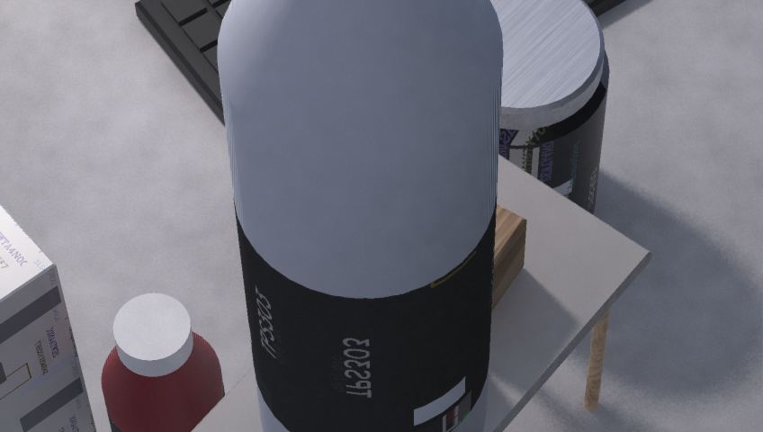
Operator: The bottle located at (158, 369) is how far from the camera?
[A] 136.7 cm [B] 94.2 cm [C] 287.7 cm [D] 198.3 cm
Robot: B
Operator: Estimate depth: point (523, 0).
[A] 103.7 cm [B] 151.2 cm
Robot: A
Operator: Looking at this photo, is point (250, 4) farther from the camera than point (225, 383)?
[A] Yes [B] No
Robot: B
